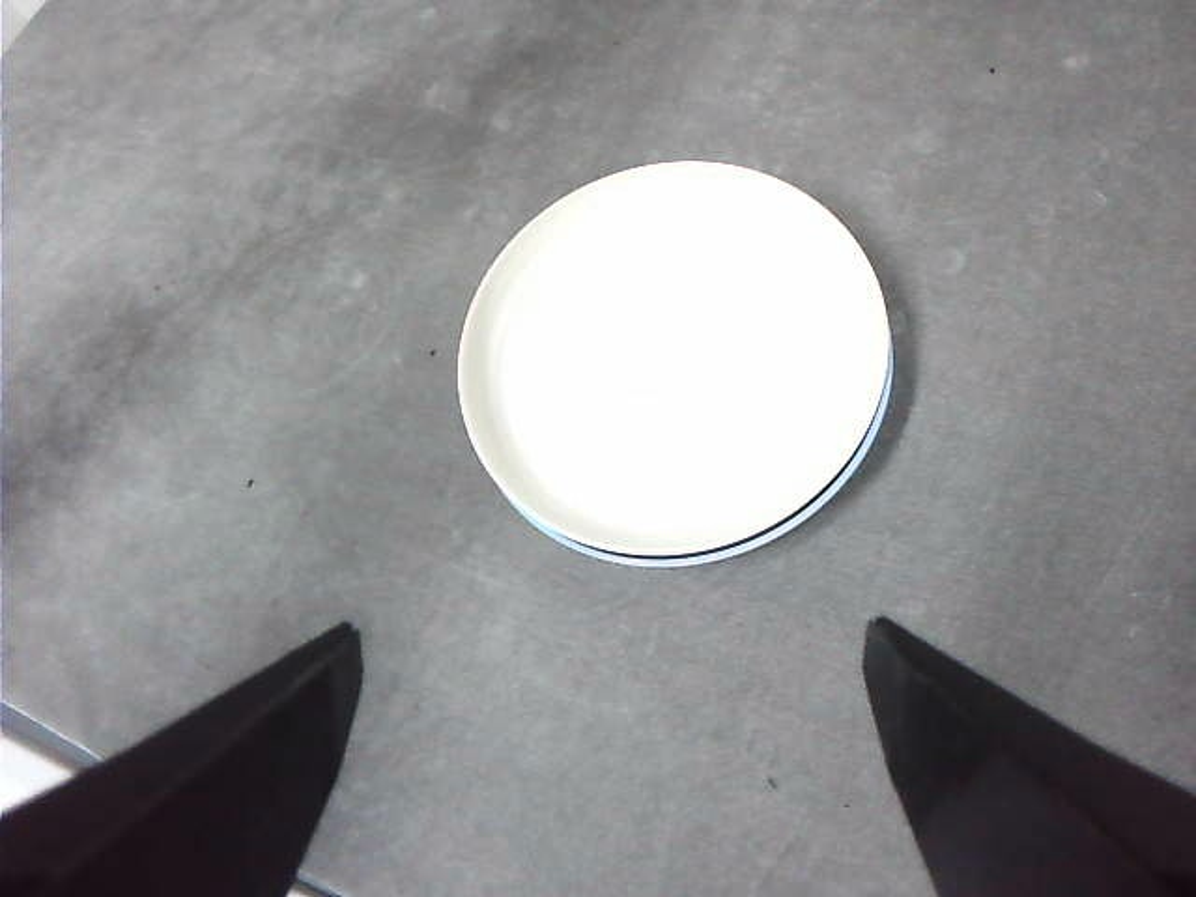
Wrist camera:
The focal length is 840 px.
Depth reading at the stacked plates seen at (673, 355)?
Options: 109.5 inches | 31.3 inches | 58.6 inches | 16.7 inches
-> 16.7 inches
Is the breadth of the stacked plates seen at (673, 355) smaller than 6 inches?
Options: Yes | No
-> No
